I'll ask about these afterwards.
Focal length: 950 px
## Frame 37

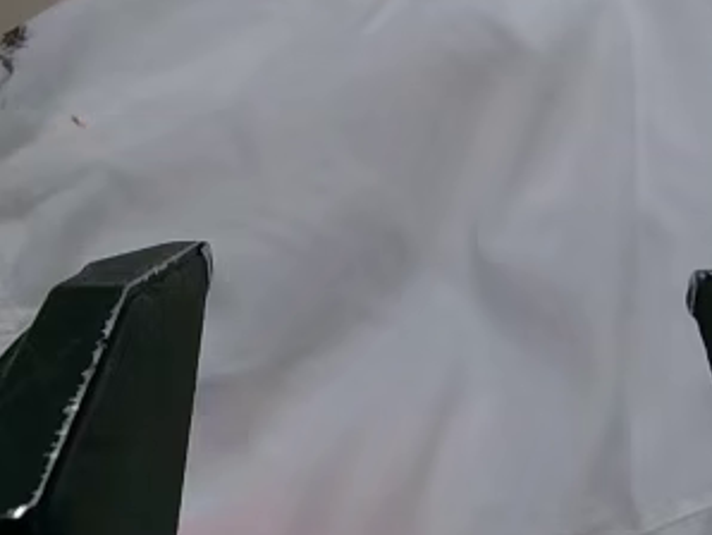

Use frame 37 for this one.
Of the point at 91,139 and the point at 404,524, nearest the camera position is the point at 404,524.
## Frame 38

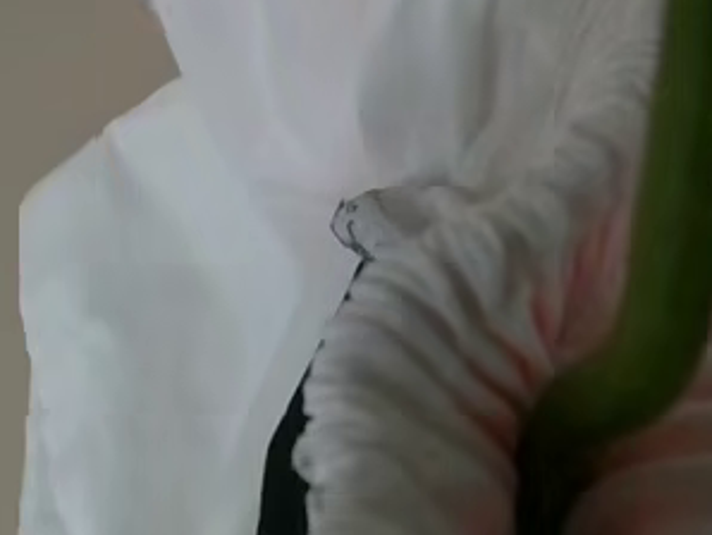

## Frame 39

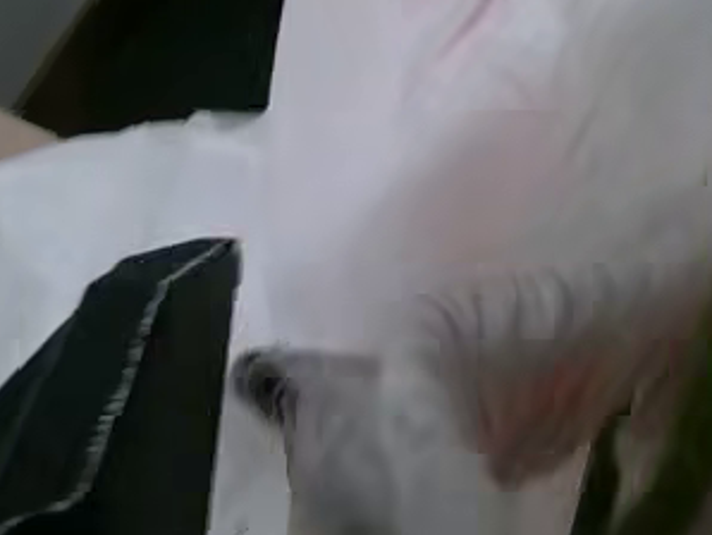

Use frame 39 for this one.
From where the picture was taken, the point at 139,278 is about eight centimetres away.
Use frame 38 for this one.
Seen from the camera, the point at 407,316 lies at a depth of ten centimetres.
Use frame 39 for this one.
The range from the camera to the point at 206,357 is eight centimetres.
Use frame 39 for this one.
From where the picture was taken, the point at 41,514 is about six centimetres away.
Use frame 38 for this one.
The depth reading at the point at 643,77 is eleven centimetres.
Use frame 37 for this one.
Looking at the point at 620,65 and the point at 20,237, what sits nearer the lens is the point at 20,237.
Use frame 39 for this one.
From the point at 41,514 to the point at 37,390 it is one centimetre.
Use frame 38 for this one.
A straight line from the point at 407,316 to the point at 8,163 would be thirty-four centimetres long.
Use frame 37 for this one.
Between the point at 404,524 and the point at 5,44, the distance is eighteen centimetres.
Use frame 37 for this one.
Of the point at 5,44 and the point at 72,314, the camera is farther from the point at 5,44.
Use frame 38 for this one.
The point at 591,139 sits eleven centimetres from the camera.
